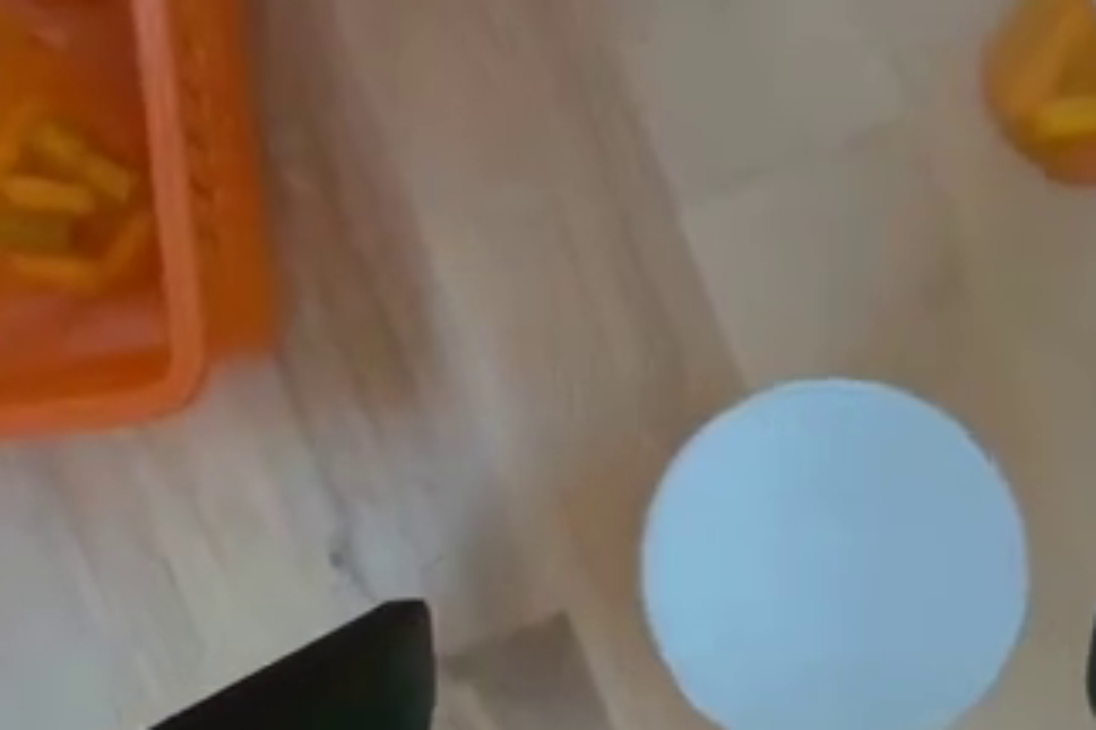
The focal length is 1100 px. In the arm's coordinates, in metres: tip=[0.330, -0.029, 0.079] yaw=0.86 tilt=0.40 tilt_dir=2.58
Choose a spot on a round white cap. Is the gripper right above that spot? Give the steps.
Round white cap: pixel (836, 538)
Going straight down, the gripper lands at: (771, 631)
Gap right in the image ≈ 0.008 m
Gap up in the image ≈ 0.011 m
Image right, in the arm's axes = (cos(yaw), sin(yaw)) = (cos(0.86), sin(0.86)) = (0.652, 0.758)
Image up, in the arm's axes = (-sin(yaw), cos(yaw)) = (-0.758, 0.652)
Move = gap right · image right + gap up · image up = 0.008 · (0.652, 0.758) + 0.011 · (-0.758, 0.652) = (-0.003, 0.013) m
Target = tip + move = (0.330, -0.029) + (-0.003, 0.013) = (0.327, -0.016) m
Distance to move = √((-0.003)² + 0.013²) = 0.013 m
Lined up (within 0.02 m)? 0.013 < 0.02, so yes
